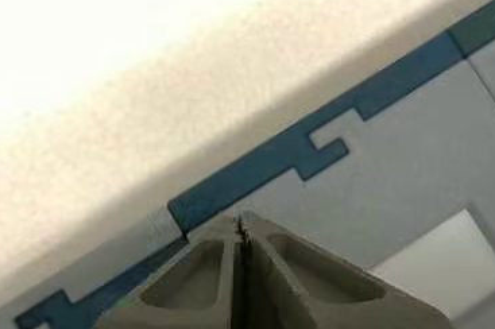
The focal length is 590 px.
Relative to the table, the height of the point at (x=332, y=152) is 3.4 inches.
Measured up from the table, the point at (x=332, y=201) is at 3.4 inches.
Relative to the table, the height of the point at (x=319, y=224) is 3.4 inches.
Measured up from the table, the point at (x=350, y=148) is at 3.4 inches.
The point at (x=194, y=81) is 0.0 inches above the table.
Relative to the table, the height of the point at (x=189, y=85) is 0.0 inches.
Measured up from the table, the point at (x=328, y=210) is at 3.4 inches.
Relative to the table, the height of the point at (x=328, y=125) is 3.4 inches.
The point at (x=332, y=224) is 3.4 inches above the table.
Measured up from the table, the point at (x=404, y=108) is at 3.4 inches.
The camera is 10.1 inches above the table.
